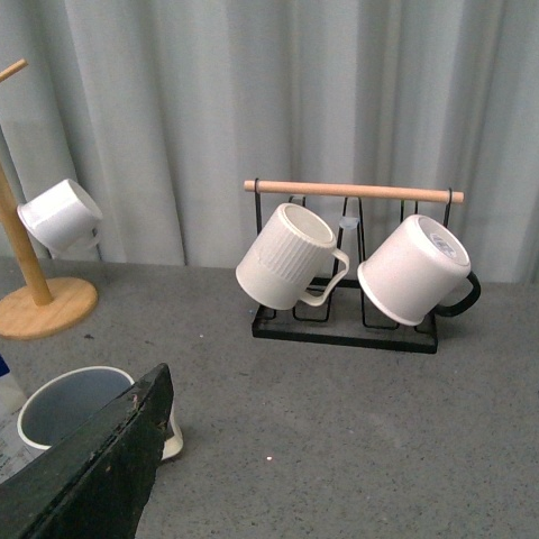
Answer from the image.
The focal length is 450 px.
Input: The cup at 289,253: nearer than 0.6 m to the end effector's fingertips?
Output: yep
